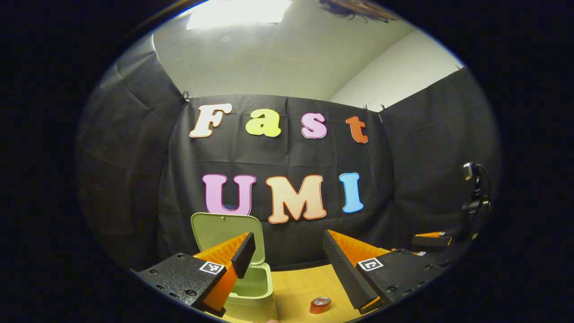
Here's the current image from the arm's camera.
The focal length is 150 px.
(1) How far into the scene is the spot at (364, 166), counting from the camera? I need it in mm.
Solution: 861 mm
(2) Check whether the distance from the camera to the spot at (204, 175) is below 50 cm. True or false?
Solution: False
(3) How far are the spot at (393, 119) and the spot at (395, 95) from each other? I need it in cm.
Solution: 53.0 cm
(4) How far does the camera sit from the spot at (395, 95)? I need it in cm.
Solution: 101.3 cm
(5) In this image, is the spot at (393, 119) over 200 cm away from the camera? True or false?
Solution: False
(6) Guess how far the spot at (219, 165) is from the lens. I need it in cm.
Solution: 71.6 cm
